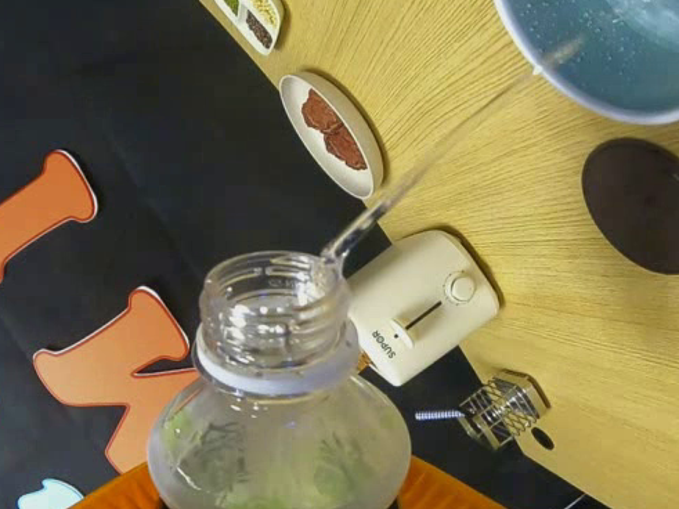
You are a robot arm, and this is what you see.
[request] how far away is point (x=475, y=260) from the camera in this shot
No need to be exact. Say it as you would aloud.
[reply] Forty-four centimetres
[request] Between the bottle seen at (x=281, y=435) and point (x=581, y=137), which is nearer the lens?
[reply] The bottle seen at (x=281, y=435)
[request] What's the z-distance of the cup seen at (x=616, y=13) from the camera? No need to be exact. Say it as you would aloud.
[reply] Twelve centimetres
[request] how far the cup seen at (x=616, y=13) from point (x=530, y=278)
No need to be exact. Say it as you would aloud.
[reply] Twenty-eight centimetres
